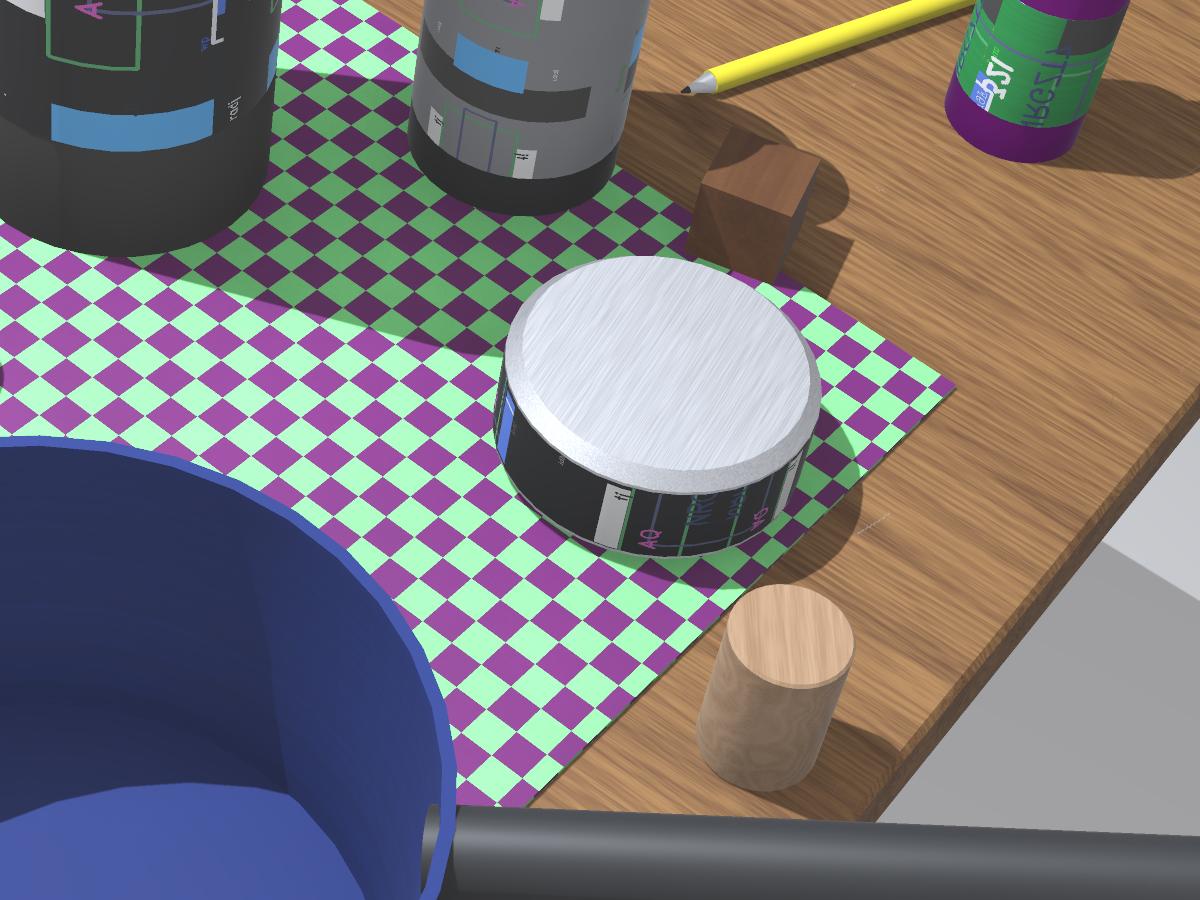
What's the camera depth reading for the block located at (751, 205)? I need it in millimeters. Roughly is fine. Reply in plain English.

Looks like 755 millimetres.

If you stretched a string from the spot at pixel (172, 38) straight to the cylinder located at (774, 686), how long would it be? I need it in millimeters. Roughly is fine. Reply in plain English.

Just about 231 millimetres.

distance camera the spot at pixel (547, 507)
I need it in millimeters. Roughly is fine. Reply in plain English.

693 millimetres from the camera.

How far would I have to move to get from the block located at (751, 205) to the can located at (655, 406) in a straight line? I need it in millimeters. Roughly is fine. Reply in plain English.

Looks like 95 millimetres.

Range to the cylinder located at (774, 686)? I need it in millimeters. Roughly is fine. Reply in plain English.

About 623 millimetres from the camera.

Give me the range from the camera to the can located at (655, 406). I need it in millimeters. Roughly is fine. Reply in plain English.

686 millimetres, roughly.

